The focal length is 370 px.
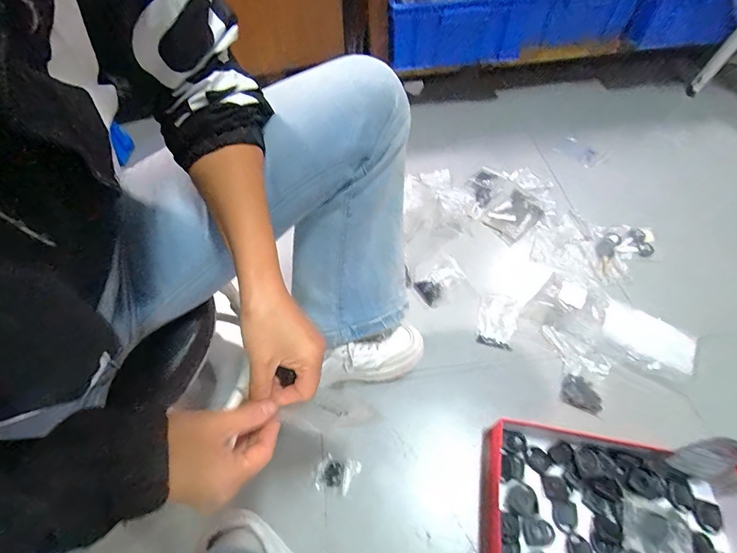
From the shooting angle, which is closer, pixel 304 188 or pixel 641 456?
pixel 304 188

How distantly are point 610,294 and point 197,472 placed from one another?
2.332ft

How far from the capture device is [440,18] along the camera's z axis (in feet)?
2.73

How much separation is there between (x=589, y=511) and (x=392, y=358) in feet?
1.10

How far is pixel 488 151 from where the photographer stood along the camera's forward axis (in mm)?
1172

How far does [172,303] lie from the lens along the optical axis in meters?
0.36

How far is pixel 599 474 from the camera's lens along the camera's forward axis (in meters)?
0.52

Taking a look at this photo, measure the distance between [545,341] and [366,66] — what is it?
1.750ft

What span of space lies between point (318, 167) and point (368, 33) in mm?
687

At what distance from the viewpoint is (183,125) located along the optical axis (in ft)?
0.98

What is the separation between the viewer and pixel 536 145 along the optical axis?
101.0 centimetres

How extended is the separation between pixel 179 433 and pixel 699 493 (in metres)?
0.69

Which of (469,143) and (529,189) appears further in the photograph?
(469,143)

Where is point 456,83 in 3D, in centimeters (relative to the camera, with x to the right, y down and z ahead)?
(25.1, -55.0, 104.5)

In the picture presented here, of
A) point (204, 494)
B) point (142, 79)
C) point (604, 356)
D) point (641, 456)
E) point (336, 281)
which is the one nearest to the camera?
point (204, 494)

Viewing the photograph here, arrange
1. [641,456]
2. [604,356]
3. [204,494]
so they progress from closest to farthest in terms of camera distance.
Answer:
[204,494]
[641,456]
[604,356]

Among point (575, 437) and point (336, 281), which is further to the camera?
point (575, 437)

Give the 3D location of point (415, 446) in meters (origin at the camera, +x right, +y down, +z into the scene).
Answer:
(0.073, 0.265, 0.571)

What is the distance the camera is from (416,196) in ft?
2.45

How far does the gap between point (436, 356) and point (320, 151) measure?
42.5 centimetres

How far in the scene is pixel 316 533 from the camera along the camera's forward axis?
510 mm

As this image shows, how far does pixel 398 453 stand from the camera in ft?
1.85

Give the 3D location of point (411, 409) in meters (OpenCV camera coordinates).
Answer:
(0.071, 0.218, 0.601)
